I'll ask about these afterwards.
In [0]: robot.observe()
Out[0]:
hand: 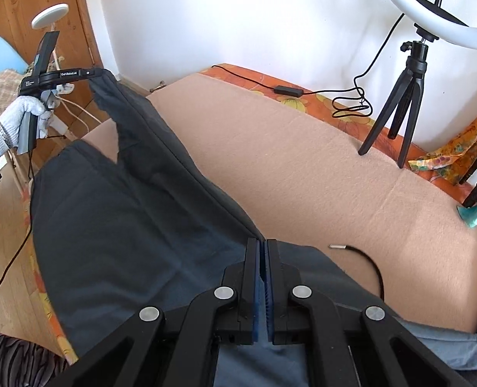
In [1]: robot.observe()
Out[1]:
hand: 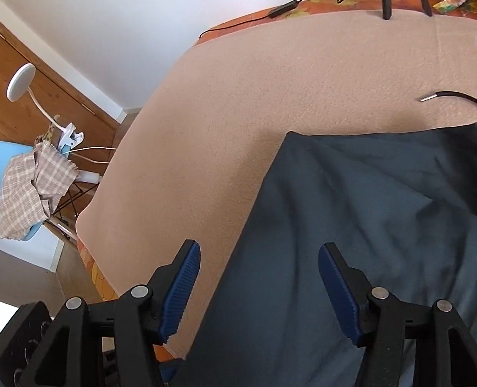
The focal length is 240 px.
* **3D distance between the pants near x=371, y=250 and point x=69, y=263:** 188.6cm
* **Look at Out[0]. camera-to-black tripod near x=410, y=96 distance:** 26.9cm
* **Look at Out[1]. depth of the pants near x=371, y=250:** 14.1cm
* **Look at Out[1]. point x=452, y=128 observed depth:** 11.7cm
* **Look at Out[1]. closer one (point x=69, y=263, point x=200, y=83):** point x=200, y=83
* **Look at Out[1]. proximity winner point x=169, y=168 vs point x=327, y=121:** point x=327, y=121
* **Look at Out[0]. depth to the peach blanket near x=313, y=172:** 34.0cm
